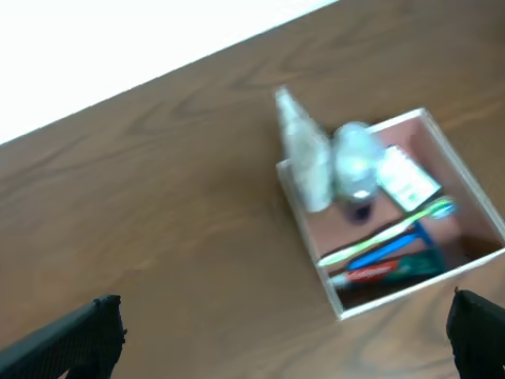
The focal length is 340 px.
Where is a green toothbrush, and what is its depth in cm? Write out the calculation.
Position in the image: (440, 208)
Opposite edges: (320, 259), (453, 202)
Span in the image = sqrt((453 - 320)**2 + (259 - 202)**2) = 145 px
Real span ~ 18.2 cm
Distance from the camera = focal length * real span / span in the image = 340 * 18.2 / 145 = 42.7 cm
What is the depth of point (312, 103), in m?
0.566
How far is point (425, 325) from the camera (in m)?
0.404
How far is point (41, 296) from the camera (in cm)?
50.0
